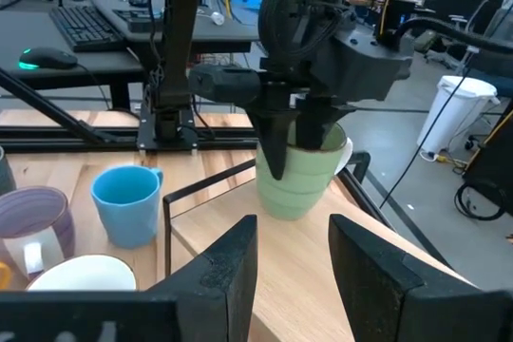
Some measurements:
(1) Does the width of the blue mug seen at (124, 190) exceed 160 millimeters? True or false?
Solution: False
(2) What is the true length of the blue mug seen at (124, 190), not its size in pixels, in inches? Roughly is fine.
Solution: 5 inches
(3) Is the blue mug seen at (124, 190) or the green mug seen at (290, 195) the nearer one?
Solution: The green mug
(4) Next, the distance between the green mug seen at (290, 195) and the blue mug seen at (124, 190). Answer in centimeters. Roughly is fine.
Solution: 29 centimeters
